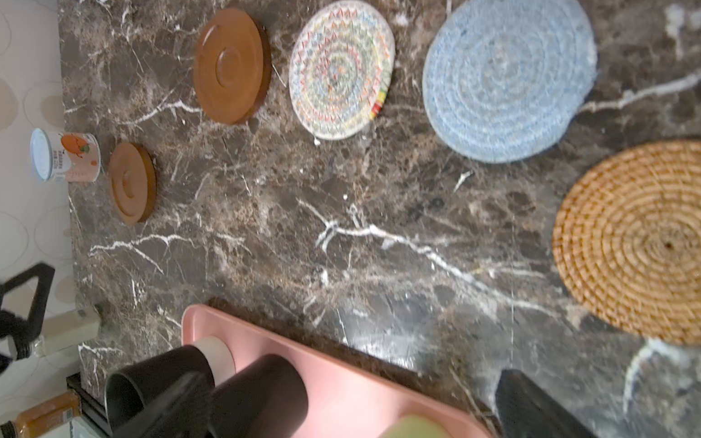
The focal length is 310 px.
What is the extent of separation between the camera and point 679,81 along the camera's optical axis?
165mm

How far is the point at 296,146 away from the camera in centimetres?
29.9

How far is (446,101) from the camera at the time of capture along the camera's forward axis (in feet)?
0.721

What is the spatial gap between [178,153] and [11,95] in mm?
418

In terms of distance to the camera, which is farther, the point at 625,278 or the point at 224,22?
the point at 224,22

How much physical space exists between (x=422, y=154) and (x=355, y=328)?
0.158 m

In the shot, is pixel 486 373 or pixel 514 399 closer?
pixel 514 399

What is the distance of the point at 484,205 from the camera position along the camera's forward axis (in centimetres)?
22.0

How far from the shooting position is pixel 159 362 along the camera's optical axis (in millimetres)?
318

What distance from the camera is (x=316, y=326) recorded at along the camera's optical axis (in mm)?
307

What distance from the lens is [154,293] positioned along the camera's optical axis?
1.490 feet

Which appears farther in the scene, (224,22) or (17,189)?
(17,189)

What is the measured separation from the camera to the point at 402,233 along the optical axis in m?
0.253

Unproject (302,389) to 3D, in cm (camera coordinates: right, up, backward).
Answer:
(-4.9, -16.3, -31.5)

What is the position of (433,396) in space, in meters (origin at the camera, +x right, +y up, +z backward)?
(0.069, -0.137, -0.253)

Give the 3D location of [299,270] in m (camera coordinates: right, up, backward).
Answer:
(-0.051, -0.049, -0.311)

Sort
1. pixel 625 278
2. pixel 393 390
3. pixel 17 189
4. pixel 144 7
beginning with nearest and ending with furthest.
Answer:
1. pixel 625 278
2. pixel 393 390
3. pixel 144 7
4. pixel 17 189

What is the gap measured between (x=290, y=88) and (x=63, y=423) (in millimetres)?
773

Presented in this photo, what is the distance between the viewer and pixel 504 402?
0.091 metres

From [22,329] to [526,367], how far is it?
1.587ft

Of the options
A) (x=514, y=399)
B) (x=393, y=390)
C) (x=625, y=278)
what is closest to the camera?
(x=514, y=399)

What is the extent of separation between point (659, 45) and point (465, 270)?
0.166 m

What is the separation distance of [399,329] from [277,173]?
0.184 m
